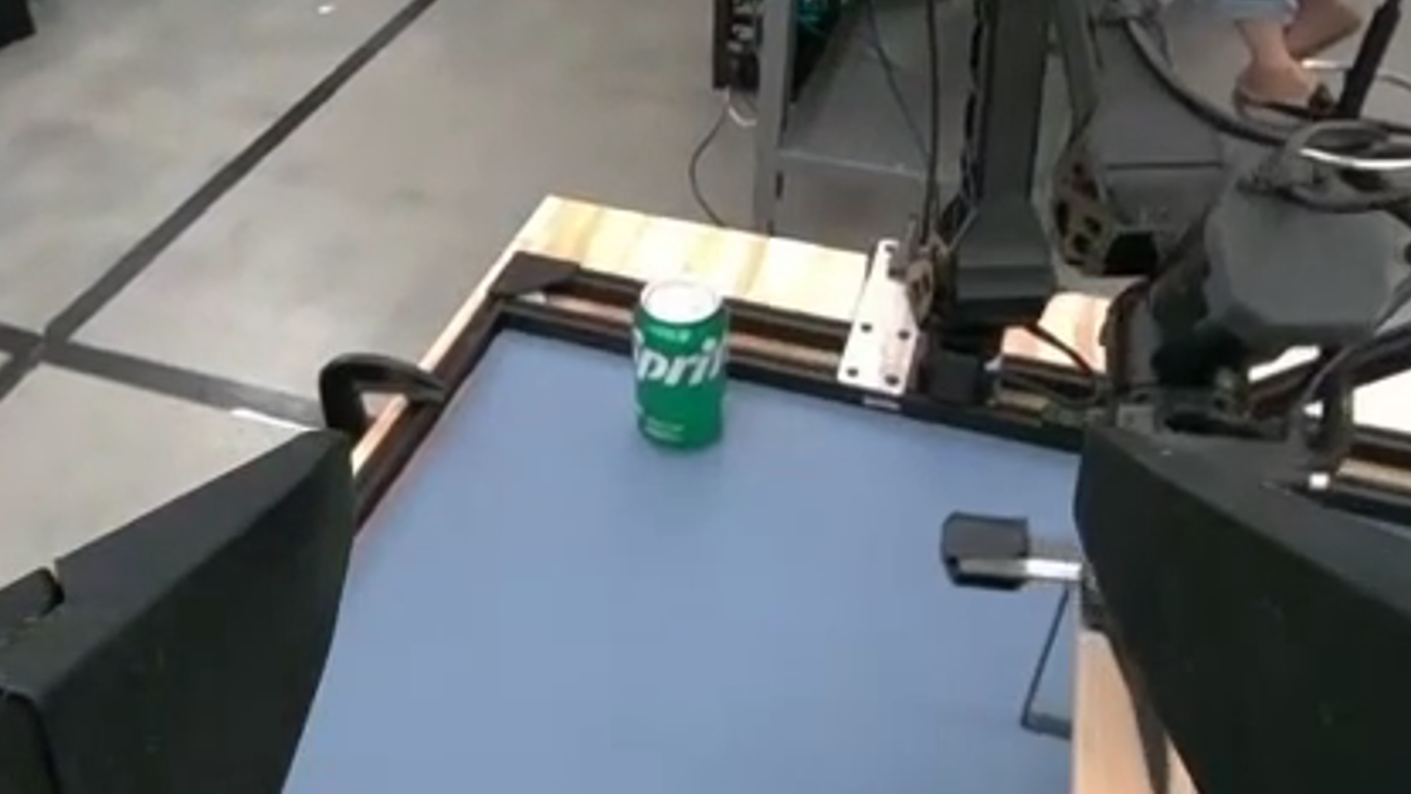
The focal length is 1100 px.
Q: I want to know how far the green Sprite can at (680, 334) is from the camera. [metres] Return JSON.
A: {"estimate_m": 0.727}
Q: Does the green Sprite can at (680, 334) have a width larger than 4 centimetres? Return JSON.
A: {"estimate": true}
